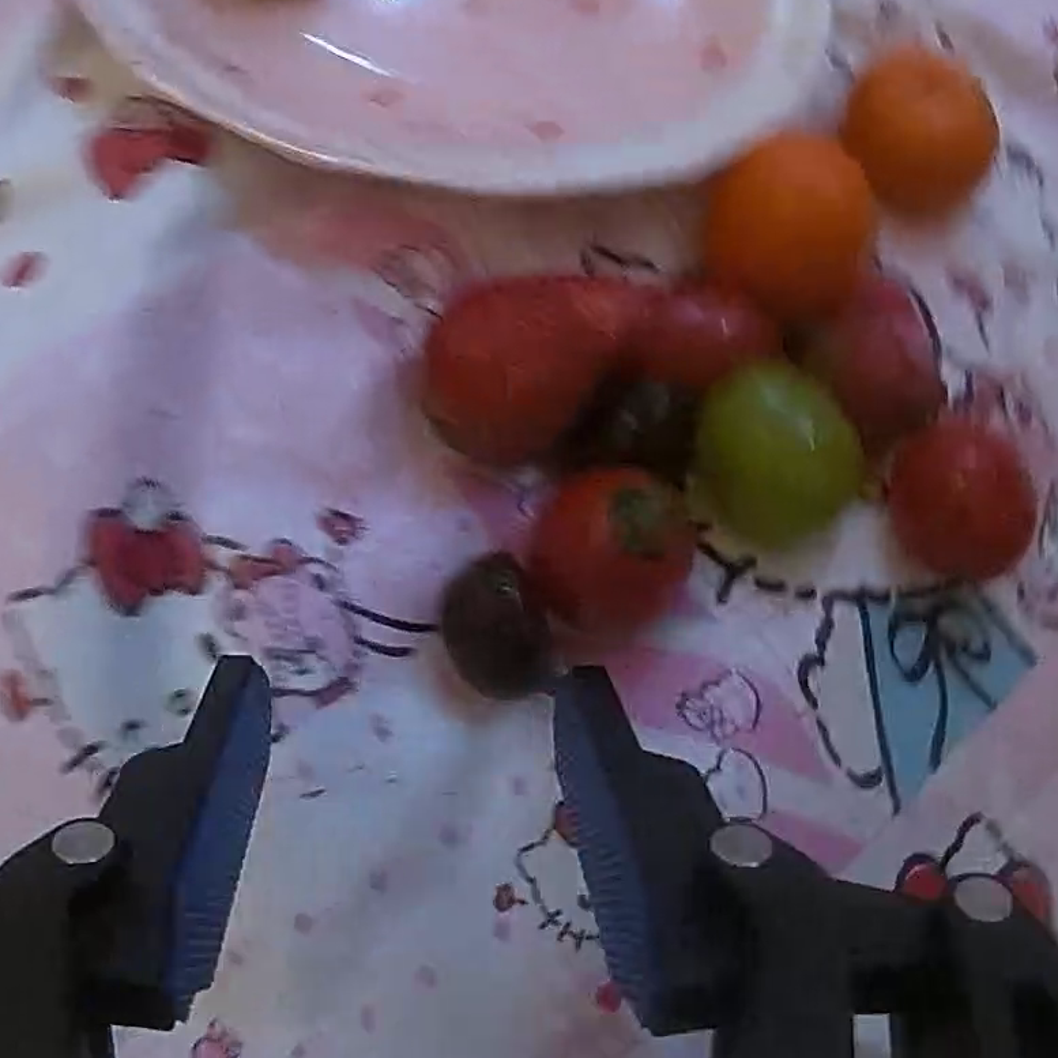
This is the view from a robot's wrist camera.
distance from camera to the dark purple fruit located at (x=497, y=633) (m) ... 0.14
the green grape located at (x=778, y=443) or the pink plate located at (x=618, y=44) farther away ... pink plate
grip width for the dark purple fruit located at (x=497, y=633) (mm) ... 18
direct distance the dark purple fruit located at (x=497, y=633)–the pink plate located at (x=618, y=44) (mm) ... 154
